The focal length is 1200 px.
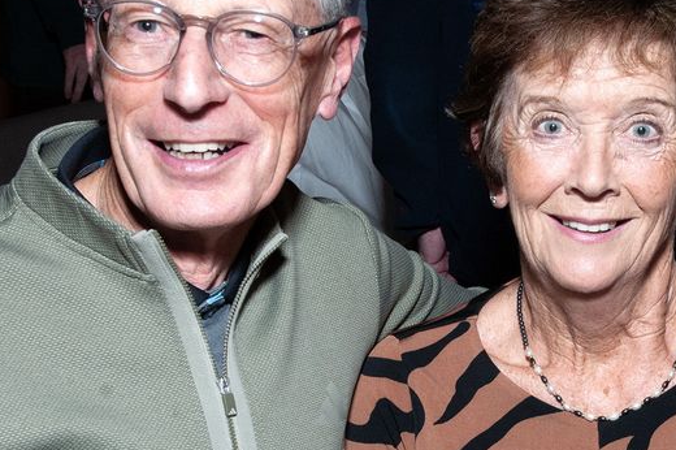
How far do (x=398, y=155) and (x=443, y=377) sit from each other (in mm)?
830

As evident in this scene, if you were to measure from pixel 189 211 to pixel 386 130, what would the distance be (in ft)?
3.43

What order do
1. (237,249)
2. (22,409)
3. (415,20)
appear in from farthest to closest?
(415,20)
(237,249)
(22,409)

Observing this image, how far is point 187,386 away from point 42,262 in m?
0.19

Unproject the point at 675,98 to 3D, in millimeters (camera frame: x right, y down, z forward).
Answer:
(381, -143, 1349)

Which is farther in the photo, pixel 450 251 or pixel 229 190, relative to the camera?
pixel 450 251

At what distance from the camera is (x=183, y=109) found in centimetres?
119

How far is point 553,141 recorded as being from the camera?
1.37m

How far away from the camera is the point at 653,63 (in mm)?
1342

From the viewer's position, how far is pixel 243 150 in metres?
1.24

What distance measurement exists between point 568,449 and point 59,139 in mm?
694

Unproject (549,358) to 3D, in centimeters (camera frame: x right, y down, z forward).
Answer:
(26, 17, 148)

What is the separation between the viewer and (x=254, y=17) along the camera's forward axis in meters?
1.20

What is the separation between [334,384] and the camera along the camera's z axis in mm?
1377

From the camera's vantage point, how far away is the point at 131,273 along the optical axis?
1200 millimetres

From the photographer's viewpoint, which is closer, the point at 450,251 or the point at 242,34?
the point at 242,34

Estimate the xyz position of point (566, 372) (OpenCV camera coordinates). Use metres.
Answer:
(0.28, 0.18, 1.47)

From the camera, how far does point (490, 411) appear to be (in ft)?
4.72

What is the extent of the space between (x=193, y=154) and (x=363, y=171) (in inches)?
57.4

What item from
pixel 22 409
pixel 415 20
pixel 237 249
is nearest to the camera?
pixel 22 409

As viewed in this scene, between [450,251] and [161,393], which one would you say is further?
[450,251]

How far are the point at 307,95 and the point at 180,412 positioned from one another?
366 mm

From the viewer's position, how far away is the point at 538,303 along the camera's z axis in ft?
4.86
